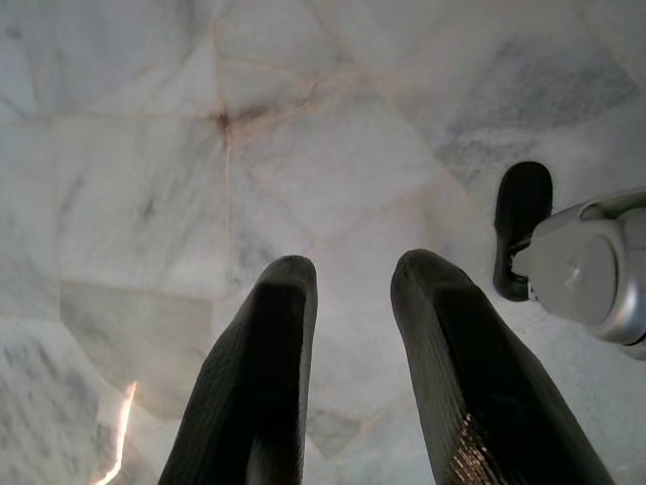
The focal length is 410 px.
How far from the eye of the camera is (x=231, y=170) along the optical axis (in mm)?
684

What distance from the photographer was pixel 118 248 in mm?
769

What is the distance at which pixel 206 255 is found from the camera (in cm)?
71.7

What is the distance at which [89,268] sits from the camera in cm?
79.7

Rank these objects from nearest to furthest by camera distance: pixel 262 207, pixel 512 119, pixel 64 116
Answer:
1. pixel 512 119
2. pixel 262 207
3. pixel 64 116

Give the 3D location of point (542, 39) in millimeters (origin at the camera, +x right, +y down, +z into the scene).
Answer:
(304, -283, 577)

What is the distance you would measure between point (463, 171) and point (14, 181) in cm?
86.9

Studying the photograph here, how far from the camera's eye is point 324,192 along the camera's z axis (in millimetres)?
653

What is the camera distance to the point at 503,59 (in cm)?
58.6

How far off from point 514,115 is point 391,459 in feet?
1.883

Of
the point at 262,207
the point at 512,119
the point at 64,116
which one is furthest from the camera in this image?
the point at 64,116

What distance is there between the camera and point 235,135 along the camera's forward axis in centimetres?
67.5

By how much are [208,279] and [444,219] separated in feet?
1.343

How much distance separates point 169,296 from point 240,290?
14.6cm

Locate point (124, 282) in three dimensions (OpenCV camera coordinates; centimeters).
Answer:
(-38.0, 7.8, 77.5)

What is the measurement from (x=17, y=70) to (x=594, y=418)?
1.206 m

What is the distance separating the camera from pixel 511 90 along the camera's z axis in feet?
1.925

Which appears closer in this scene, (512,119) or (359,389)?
(512,119)

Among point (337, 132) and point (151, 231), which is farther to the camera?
point (151, 231)

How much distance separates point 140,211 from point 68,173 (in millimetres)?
190

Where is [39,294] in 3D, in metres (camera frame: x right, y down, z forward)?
(-0.586, 0.109, 0.838)

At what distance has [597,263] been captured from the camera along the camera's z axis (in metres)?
0.266

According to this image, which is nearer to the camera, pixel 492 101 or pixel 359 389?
pixel 492 101
